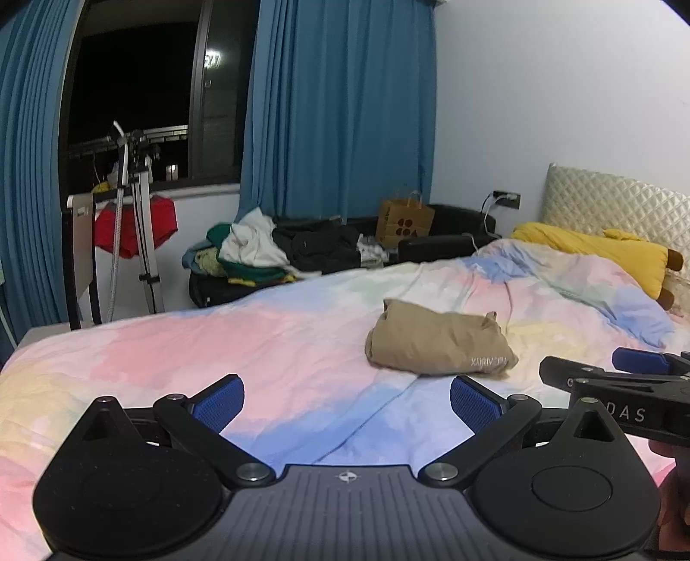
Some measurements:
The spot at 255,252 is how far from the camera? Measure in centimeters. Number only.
129.7
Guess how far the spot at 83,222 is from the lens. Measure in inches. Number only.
32.9
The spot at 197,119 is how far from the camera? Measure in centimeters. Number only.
148.7
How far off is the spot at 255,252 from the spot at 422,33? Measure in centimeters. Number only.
190.8
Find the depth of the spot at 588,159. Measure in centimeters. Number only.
113.4
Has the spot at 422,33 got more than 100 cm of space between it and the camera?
Yes
